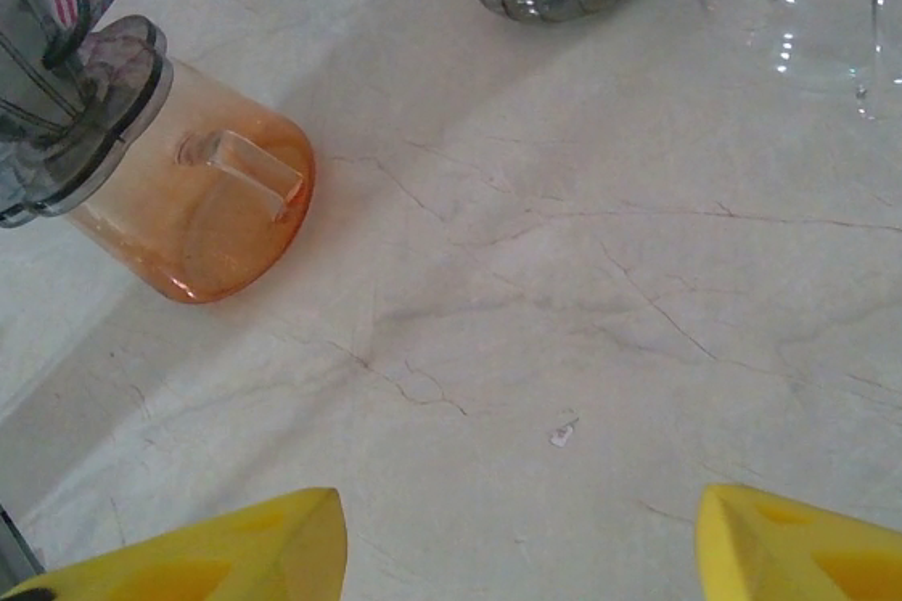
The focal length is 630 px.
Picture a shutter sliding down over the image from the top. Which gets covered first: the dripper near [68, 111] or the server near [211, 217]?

the dripper

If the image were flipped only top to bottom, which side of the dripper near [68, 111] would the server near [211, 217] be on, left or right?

right

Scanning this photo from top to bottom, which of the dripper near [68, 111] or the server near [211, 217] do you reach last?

the server

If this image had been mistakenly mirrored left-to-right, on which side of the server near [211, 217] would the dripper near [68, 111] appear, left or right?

right

